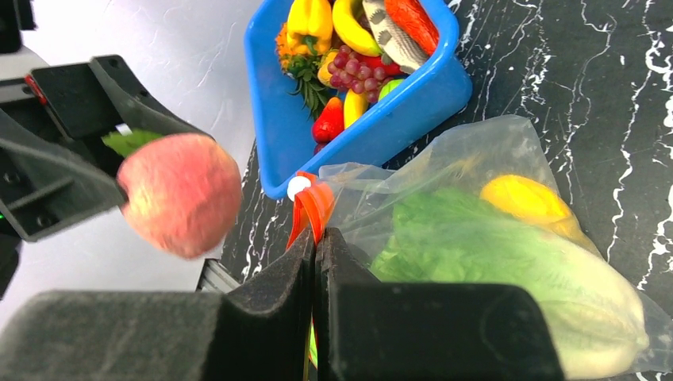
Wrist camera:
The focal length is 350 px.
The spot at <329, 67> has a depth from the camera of 0.50 metres.
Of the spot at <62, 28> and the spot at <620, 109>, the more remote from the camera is the spot at <62, 28>.
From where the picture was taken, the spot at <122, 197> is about 0.18 metres away.
